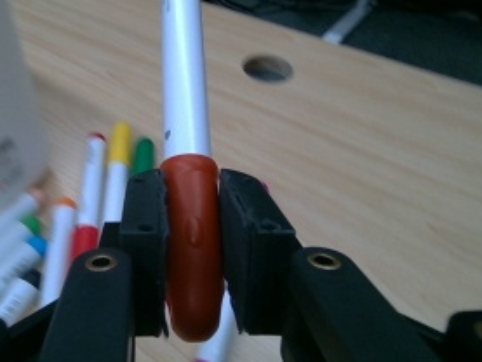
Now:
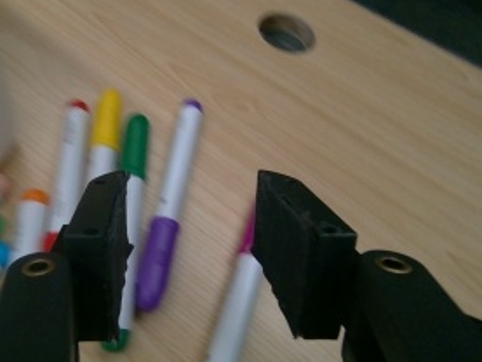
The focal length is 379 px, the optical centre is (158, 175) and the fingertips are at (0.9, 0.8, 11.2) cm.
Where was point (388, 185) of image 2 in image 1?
[367, 175]
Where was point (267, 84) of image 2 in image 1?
[252, 108]
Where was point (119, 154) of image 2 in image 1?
[130, 168]
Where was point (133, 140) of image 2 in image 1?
[141, 157]
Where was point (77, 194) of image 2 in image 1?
[98, 199]
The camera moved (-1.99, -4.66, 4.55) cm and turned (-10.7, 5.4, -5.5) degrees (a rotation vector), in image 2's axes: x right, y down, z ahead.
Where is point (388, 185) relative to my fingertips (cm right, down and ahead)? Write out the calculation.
In image 1: (367, 175)
Lens distortion: small
Without the rotation = (367, 175) rotated by (10.7, -5.4, 5.5) degrees = (327, 123)
Disparity in y = 123 - 185 = -62 px
Pixels from centre = 123 - 175 = -52 px
Depth = (focal length · move down - pixels from centre · move ahead) / disparity = (379 · (-4.66) - (-52) · 4.55) / (-62) = (-1766.14 - (-236.6)) / (-62) = -1529.54 / (-62) = 24.7 cm
Right of the camera ≈ 15.2 cm
Down from the camera ≈ 0.7 cm
Offset = (right, down, depth) - fingertips = (15.2, 0.7, 24.7) - (0.9, 0.8, 11.2) = (14.3, -0.1, 13.5) cm
Would closing now pinch that exact spot? no
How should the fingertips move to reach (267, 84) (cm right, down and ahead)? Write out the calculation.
In image 1: (252, 108)
Lens distortion: small
Without the rotation = (252, 108) rotated by (10.7, -5.4, 5.5) degrees = (228, 42)
Disparity in y = 42 - 84 = -42 px
Pixels from centre = 42 - 175 = -133 px
Depth = (focal length · move down - pixels from centre · move ahead) / disparity = (379 · (-4.66) - (-133) · 4.55) / (-42) = (-1766.14 - (-605.15)) / (-42) = -1160.99 / (-42) = 27.6 cm
Right of the camera = (x - centre x) · depth / focal length = (267 - 158) · 27.6 / 379 = 7.9 cm
Down from the camera = (y - centre y) · depth / focal length = (84 - 175) · 27.6 / 379 = -6.6 cm
Offset = (right, down, depth) - fingertips = (7.9, -6.6, 27.6) - (0.9, 0.8, 11.2) = (7.0, -7.4, 16.4) cm
Would closing now pinch that exact spot? no
